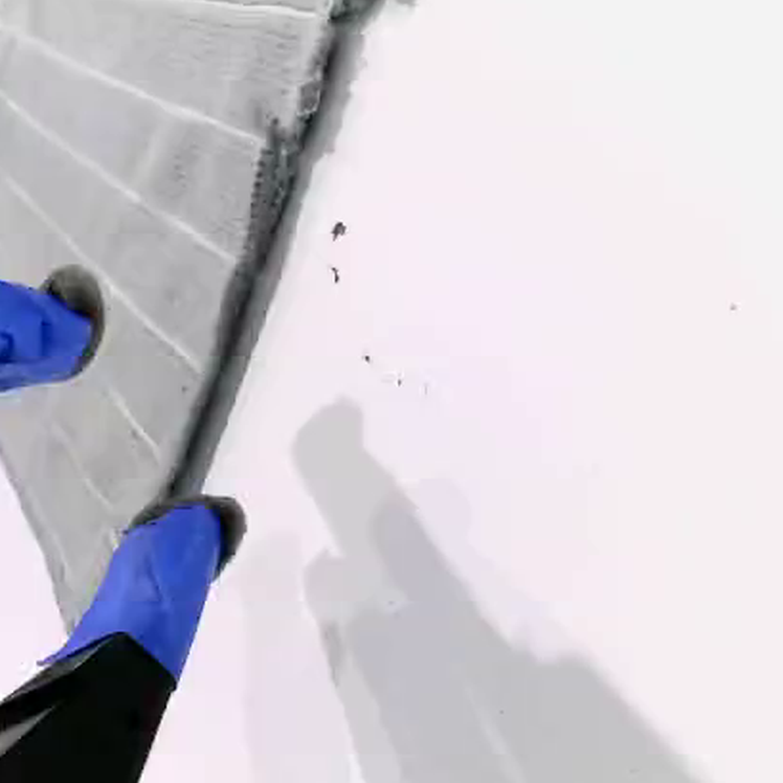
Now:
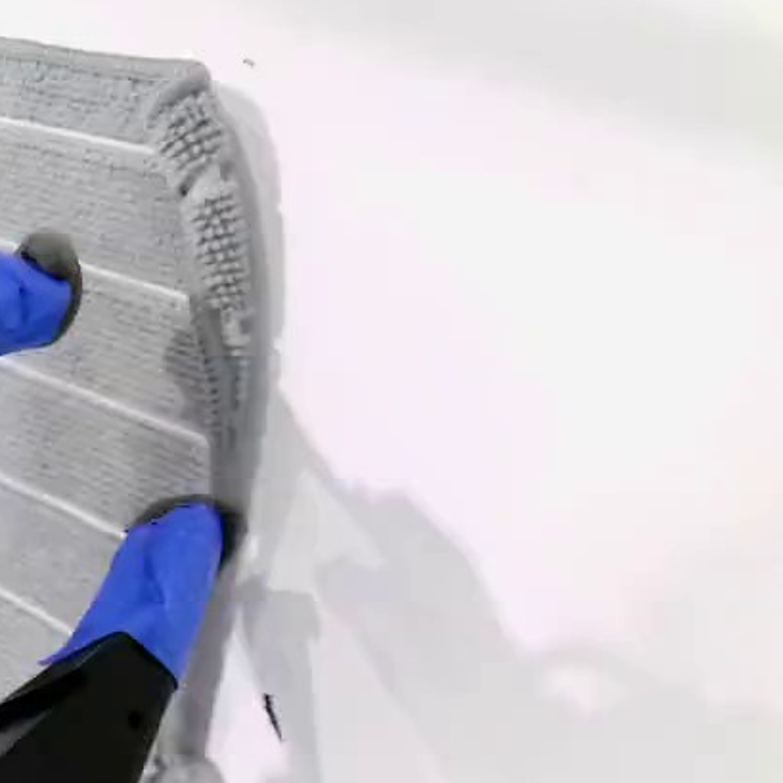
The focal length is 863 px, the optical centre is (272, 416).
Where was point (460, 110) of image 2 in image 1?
out of view
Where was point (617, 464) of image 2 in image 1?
out of view
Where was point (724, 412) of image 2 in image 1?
out of view
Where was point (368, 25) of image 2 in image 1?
out of view
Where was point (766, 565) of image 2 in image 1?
out of view
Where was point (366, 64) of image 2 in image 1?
out of view
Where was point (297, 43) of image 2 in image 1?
out of view
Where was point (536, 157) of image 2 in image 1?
out of view
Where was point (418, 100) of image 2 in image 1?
out of view
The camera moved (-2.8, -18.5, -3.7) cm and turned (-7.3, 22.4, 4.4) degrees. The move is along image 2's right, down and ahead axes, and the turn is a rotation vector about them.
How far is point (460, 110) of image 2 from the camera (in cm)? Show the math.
Match in image 1: out of view, so can't triangulate
Depth ≈ 14.4 cm
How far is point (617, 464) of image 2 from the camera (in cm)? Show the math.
Match in image 1: out of view, so can't triangulate
Depth ≈ 13.9 cm
